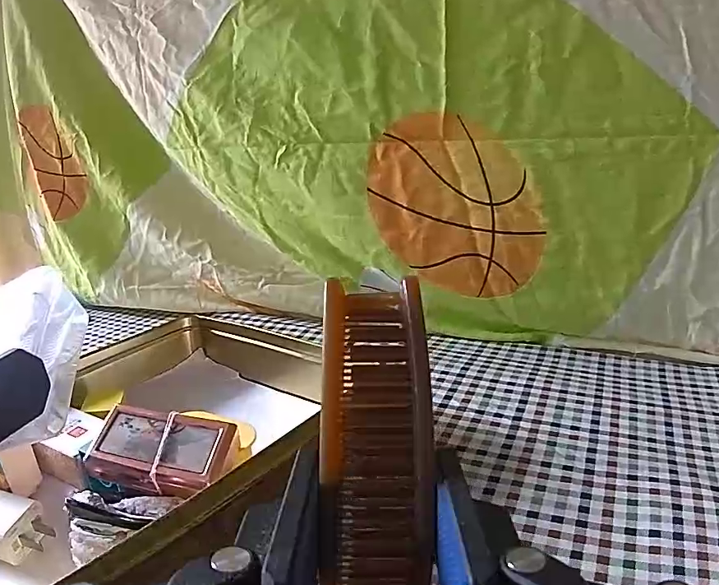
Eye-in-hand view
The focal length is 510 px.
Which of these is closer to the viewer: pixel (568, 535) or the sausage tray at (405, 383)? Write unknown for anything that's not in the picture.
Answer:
unknown
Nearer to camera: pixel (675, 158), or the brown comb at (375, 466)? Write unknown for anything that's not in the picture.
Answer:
the brown comb at (375, 466)
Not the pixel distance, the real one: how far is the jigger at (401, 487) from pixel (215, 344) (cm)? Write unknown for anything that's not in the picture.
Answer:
unknown
